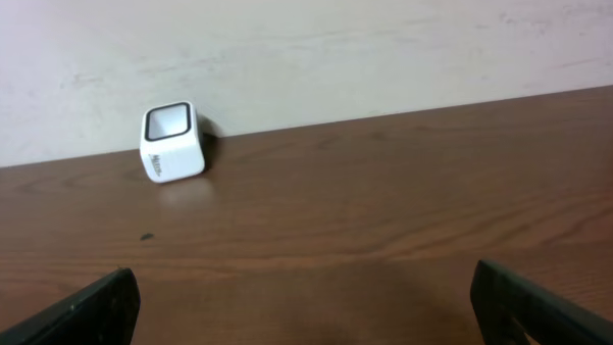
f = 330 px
The surface at (501, 278) appears at a camera distance of 8.2 cm.
The surface at (186, 295) sits 31.2 cm from the camera.
Measured point to point, the surface at (118, 169) and the surface at (501, 278) are 61.9 cm apart.
The depth at the surface at (345, 285) is 29.7 cm.
Relative to the camera, the surface at (118, 169) sits at a depth of 57.1 cm.
The camera is separated from the surface at (441, 43) by 53.9 cm.
The photo places the surface at (328, 199) at a depth of 41.0 cm.
